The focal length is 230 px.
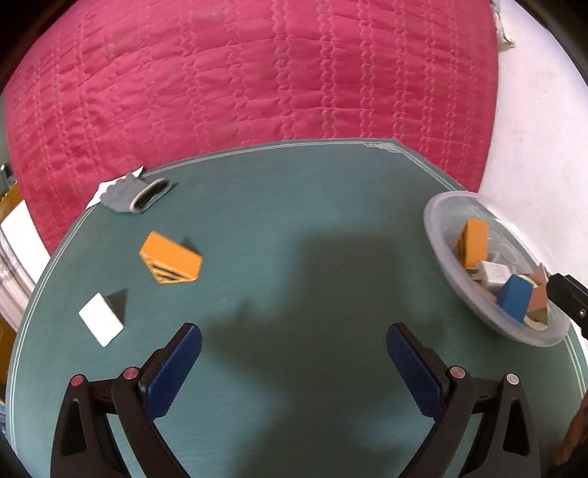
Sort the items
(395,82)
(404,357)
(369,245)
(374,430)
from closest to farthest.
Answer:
(404,357) → (374,430) → (369,245) → (395,82)

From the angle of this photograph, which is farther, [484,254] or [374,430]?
[484,254]

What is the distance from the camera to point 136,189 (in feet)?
1.042

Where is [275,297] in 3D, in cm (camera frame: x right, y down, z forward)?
(-1.6, 3.1, 18.0)

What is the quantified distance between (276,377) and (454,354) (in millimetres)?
133

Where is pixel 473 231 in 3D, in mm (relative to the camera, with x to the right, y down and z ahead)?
(181, -27, 177)

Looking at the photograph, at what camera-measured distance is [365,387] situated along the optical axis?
0.407 ft

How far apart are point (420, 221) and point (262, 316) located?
215 mm

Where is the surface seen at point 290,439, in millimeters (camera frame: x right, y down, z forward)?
(-3, 107, 103)

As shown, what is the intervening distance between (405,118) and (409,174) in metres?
0.285

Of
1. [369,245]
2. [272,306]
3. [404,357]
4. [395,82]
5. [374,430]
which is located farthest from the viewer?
[395,82]

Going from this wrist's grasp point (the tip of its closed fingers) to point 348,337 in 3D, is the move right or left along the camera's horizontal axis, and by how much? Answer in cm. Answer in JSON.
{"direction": "right", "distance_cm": 3.8}

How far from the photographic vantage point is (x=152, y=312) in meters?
0.169

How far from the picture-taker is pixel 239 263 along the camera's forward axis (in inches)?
8.16

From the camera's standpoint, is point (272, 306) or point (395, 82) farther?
point (395, 82)

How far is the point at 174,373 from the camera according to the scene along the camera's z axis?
7.4cm

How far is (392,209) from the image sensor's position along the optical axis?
26.4cm

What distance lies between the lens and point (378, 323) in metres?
0.158

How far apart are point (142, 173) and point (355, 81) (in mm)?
548

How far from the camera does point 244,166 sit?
37.1 cm

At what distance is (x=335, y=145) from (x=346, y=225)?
0.960 feet

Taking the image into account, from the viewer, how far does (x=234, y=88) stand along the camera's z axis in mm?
375

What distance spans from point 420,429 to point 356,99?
59.9cm

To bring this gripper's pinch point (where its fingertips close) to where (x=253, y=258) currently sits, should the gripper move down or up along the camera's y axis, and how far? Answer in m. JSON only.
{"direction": "up", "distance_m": 0.035}

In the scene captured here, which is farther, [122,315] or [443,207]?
[443,207]

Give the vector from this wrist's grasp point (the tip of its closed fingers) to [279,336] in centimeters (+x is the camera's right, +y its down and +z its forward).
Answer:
(-1.1, 2.1, 2.5)

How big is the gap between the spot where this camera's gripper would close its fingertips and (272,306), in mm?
46
